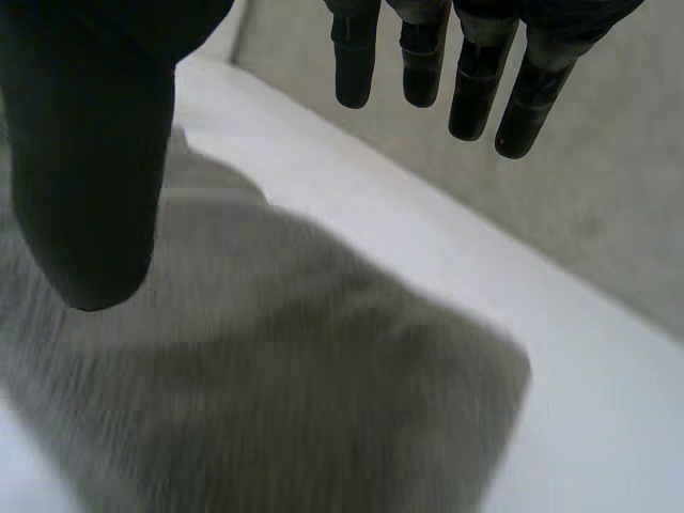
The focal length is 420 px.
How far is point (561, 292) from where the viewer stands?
51.6 cm

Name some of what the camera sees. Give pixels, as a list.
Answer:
- towel [279,363]

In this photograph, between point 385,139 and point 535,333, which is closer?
point 535,333

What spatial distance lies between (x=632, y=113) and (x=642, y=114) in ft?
0.038

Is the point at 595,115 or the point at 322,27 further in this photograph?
the point at 322,27

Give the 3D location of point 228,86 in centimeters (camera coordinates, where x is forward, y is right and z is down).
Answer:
(72.6, -19.0, -28.9)

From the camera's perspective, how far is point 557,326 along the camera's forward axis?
0.411 meters

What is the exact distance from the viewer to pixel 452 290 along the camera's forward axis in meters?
0.379

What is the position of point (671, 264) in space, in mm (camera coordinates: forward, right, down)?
(536, 429, 15)

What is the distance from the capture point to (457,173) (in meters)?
0.678

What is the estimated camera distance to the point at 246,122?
583 millimetres

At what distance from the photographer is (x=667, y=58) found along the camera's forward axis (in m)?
0.508

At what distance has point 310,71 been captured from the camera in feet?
2.668

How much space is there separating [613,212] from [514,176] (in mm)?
139

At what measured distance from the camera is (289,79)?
0.846m

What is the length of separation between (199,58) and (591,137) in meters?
0.721

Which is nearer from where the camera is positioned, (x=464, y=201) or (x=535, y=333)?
(x=535, y=333)

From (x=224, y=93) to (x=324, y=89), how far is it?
211mm
